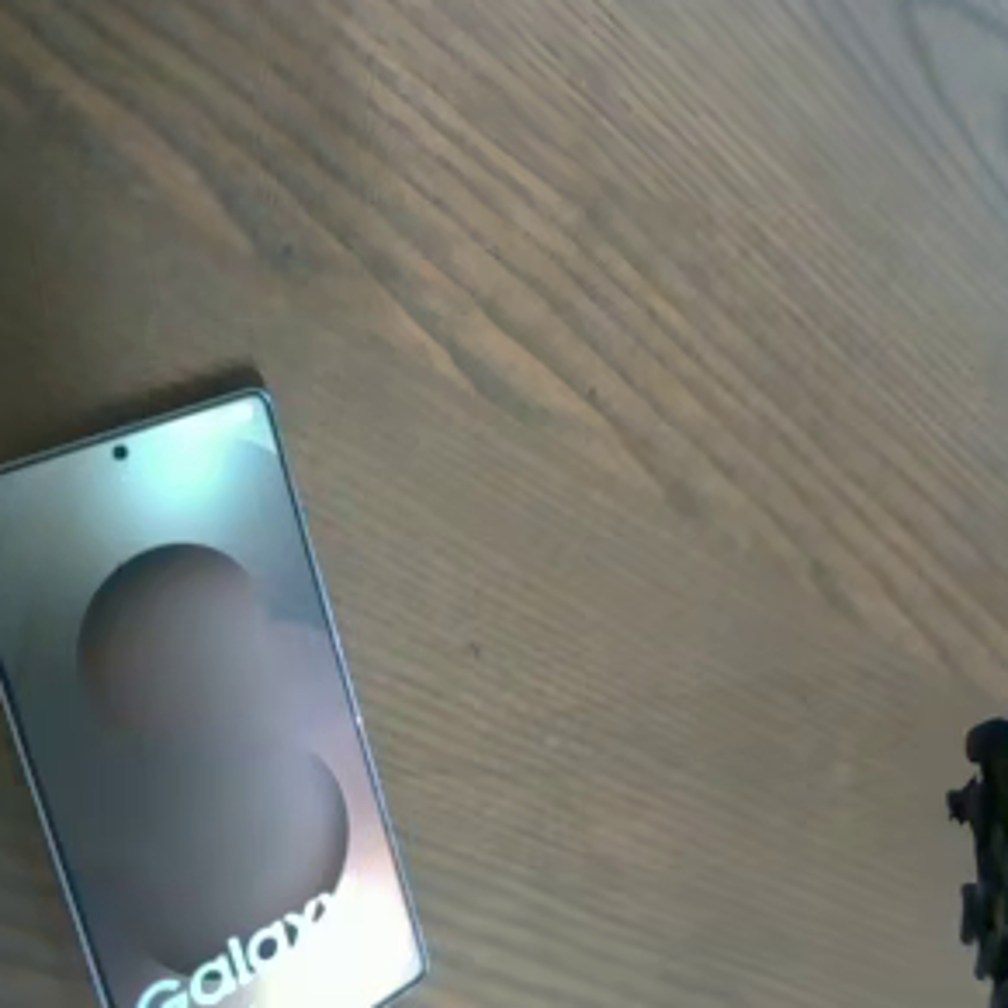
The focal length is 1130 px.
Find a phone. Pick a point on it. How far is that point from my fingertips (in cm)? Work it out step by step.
Where the fingertips would meet: pixel (472, 786), depth ≈ 9.5 cm
Phone: pixel (133, 552), depth ≈ 25.5 cm
Forward = object depth − fingertip depth = 25.5 − 9.5 = 16.0 cm
Right of the fingertips ≈ -7.8 cm
Down from the fingertips ≈ 0.4 cm
Total distance = √(forward² + right² + down²) = √(16.0² + (-7.8)² + 0.4²) = 17.8 cm
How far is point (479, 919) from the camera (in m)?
0.32
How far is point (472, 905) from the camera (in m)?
0.32
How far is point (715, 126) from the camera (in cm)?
39.4
